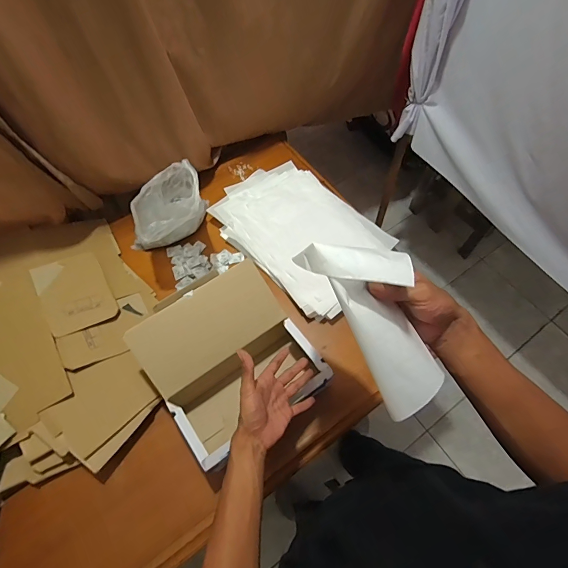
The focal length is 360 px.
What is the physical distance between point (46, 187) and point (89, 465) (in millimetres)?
604

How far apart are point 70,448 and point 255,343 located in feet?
1.279

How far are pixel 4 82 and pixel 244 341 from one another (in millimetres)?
582

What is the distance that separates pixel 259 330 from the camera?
2.312 feet

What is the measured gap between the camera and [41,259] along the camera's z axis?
2.700 feet

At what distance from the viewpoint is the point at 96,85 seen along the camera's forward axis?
66.3 centimetres

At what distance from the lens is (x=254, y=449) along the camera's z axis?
48.4cm

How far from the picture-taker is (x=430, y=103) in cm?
99.5

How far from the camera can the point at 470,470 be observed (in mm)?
1312

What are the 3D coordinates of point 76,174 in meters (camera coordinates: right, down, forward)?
(-0.467, -0.248, 0.802)

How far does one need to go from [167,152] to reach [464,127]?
0.789 meters

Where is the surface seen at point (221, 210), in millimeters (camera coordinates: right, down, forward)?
(-161, -191, 924)

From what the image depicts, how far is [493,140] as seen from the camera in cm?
92.8

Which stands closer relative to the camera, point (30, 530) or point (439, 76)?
point (30, 530)

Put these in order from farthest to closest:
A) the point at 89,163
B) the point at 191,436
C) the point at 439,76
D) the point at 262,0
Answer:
the point at 439,76 → the point at 89,163 → the point at 262,0 → the point at 191,436

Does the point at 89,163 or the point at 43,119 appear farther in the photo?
the point at 89,163

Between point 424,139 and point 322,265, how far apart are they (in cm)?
91.5

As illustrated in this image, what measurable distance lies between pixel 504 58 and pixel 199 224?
80.5cm

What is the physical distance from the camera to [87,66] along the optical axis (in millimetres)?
628

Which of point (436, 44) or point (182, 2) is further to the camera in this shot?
point (436, 44)

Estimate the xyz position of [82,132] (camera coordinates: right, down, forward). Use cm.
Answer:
(-41.2, -31.1, 72.8)

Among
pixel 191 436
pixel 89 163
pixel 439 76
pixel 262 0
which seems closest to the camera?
pixel 191 436

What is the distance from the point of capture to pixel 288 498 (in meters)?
1.318
